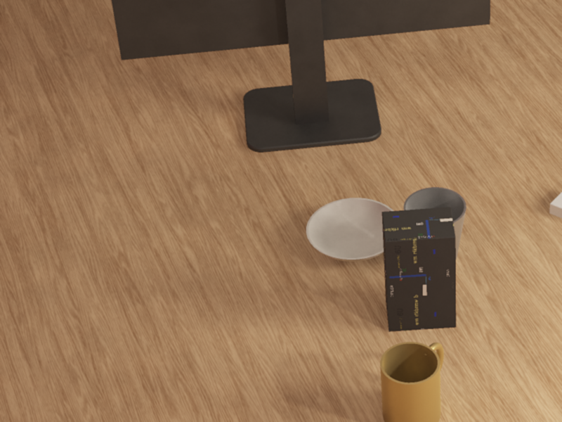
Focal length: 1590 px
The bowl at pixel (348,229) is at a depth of 2.4 m.
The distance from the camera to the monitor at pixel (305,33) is 2.5 m.
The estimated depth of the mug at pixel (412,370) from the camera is 2.1 m.
